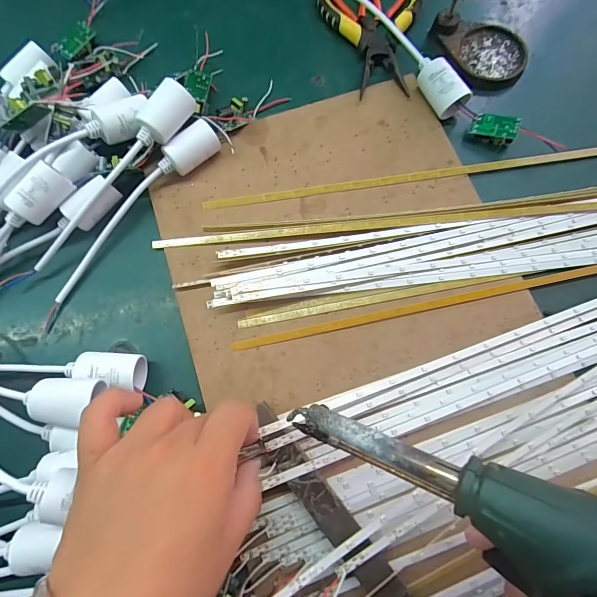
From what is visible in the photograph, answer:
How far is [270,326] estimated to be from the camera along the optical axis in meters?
0.29

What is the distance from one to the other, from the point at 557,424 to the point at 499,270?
4.61 inches

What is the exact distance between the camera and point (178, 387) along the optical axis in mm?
282

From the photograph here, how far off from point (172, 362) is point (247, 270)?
0.09 m

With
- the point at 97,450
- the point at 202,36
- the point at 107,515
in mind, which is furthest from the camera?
the point at 202,36

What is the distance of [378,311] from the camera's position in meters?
0.29

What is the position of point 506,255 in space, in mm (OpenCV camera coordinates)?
(166, -34, 300)

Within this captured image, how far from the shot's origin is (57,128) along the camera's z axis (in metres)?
0.29

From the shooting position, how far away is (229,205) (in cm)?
31.7

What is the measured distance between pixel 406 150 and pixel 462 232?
0.09m

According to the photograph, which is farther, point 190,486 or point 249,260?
point 249,260

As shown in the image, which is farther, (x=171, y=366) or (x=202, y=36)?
(x=202, y=36)

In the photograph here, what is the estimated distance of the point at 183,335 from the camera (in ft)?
0.96

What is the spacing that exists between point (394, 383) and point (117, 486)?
0.586 feet

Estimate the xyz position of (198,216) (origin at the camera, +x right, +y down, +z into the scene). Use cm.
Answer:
(-8.4, -6.9, 31.5)

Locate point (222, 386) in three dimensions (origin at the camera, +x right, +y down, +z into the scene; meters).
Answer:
(-0.056, 0.065, 0.279)

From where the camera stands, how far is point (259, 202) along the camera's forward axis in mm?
318

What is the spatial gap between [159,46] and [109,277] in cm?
23.6

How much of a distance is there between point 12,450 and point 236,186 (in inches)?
9.61

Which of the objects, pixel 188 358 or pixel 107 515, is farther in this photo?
pixel 188 358

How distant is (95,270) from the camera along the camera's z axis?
1.009 ft

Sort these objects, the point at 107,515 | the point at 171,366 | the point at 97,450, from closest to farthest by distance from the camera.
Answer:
the point at 107,515 → the point at 97,450 → the point at 171,366

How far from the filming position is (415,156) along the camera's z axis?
0.33 metres
